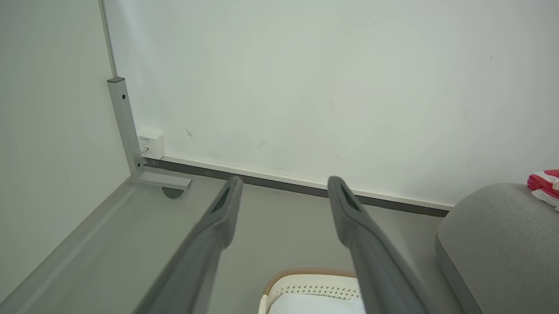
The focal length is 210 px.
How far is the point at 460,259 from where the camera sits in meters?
0.55

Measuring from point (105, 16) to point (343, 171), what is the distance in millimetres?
822

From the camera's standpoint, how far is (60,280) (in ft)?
1.55

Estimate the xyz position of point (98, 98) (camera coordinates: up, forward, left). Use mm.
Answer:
(166, 501, 444)

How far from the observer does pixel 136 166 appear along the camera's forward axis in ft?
2.21

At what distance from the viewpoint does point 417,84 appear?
0.62m

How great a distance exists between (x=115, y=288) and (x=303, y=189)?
2.119 feet

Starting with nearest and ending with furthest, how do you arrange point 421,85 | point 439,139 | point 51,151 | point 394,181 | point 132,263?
1. point 51,151
2. point 132,263
3. point 421,85
4. point 439,139
5. point 394,181

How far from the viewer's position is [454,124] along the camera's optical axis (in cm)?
67.7

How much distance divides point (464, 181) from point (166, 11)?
1.15 metres

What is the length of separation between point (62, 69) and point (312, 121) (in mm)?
626

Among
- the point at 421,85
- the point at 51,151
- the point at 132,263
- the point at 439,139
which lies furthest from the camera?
the point at 439,139

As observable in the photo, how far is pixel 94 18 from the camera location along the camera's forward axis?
0.45 metres

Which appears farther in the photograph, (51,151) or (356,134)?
(356,134)

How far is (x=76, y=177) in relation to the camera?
0.48 meters

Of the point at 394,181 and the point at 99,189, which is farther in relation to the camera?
the point at 394,181

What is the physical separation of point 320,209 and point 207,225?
77.7 centimetres

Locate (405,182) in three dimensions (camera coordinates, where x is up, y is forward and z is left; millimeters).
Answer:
(-63, 817, -486)

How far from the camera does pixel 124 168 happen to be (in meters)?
0.64

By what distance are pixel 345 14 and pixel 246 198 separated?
2.142ft

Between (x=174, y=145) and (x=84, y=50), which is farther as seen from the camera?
(x=174, y=145)

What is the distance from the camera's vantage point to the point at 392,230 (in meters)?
0.78

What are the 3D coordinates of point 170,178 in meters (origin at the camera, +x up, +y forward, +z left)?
(-0.039, 0.713, 0.368)
